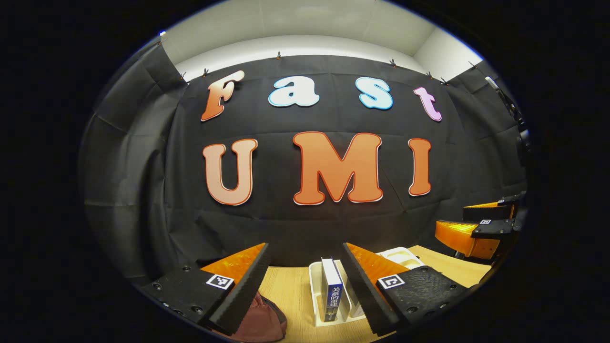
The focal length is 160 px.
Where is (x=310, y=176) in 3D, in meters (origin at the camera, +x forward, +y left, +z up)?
(0.588, -0.025, -0.004)

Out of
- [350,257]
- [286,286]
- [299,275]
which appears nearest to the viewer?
[350,257]

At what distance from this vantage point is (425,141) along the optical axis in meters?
0.595

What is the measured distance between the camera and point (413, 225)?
603 millimetres

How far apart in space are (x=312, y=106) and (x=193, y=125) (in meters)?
0.617

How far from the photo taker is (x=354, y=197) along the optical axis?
592mm

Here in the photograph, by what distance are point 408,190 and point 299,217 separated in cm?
52.7

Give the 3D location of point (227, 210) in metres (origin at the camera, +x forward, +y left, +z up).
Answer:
(0.605, 0.342, -0.176)

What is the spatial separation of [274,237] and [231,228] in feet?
0.675

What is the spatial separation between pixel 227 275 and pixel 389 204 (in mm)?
684

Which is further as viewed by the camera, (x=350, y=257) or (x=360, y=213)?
(x=360, y=213)

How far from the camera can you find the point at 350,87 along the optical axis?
598 millimetres

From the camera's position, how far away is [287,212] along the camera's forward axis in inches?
23.57

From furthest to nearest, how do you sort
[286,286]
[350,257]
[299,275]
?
[299,275] → [286,286] → [350,257]

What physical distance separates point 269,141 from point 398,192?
620 millimetres

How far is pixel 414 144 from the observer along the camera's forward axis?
594 mm

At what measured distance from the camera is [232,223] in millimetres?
609

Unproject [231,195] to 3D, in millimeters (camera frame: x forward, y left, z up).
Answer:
(595, 311, -97)

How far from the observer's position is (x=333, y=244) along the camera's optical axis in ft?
2.023

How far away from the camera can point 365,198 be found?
59.3 cm

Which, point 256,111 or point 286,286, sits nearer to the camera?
point 286,286

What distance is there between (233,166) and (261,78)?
513mm

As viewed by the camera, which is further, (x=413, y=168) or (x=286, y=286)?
(x=413, y=168)
